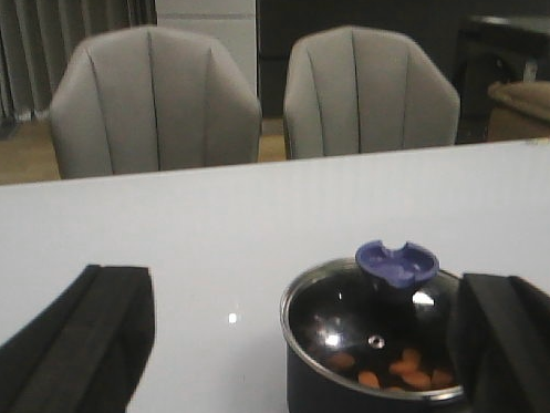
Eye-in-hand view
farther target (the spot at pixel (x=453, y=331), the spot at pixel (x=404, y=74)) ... the spot at pixel (x=404, y=74)
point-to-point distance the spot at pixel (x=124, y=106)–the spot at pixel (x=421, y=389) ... 44.0 inches
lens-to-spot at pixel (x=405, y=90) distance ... 56.3 inches
